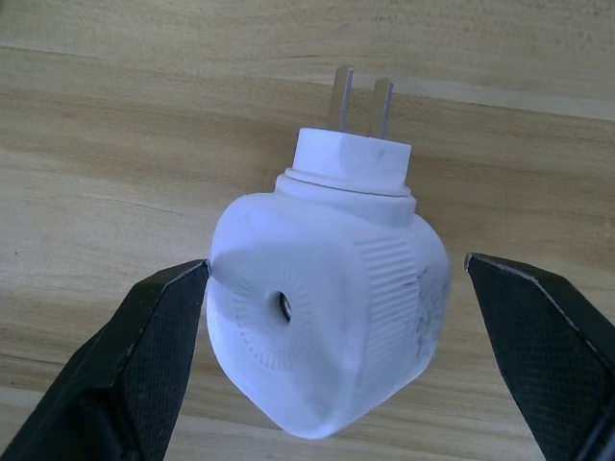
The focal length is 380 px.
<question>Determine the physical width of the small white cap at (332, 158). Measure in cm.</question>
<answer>Somewhere near 1.2 cm.</answer>
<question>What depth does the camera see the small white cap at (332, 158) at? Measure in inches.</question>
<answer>It's about 3.3 in away.</answer>
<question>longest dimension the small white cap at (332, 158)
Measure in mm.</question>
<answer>My estimate is 27 mm.</answer>
